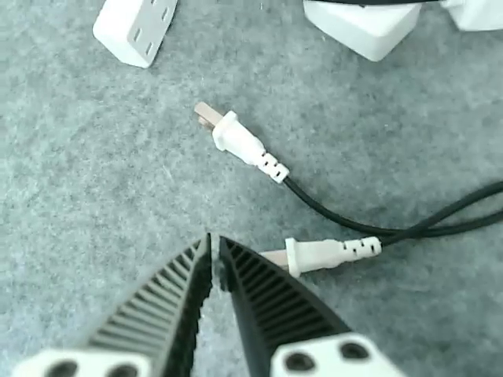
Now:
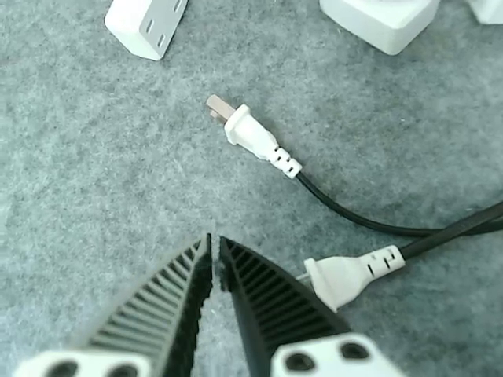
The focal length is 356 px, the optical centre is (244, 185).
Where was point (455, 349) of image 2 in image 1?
[439, 348]
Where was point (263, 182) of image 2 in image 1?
[251, 187]
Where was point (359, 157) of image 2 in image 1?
[344, 162]
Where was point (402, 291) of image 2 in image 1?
[387, 293]
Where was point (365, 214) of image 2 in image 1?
[350, 218]
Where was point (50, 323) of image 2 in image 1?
[42, 330]
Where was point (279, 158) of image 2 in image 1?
[266, 163]
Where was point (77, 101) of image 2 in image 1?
[66, 109]
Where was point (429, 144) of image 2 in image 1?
[412, 149]
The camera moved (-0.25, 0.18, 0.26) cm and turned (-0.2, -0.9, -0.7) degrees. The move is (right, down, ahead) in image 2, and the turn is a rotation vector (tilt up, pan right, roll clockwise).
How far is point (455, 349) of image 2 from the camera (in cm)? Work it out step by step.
Match in image 1: (439, 348)
Lens distortion: small
Corrected for the turn = (439, 348) rotated by (0.2, 0.9, 0.7) degrees = (444, 350)
Parallax in x = 444 - 455 = -11 px
Pixels from centre = 444 - 244 = 200 px
Depth = (focal length * move right - pixels from centre * move ahead) / parallax = (356 * (-0.25) - 200 * 0.26) / (-11) = (-89 - 52) / (-11) = -141 / (-11) = 12.8 cm
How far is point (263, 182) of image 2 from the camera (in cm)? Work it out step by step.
Match in image 1: (251, 187)
Lens distortion: small
Corrected for the turn = (251, 187) rotated by (0.2, 0.9, 0.7) degrees = (257, 186)
Parallax in x = 257 - 263 = -6 px, too small to triangulate
Depth by eye: about 14.9 cm
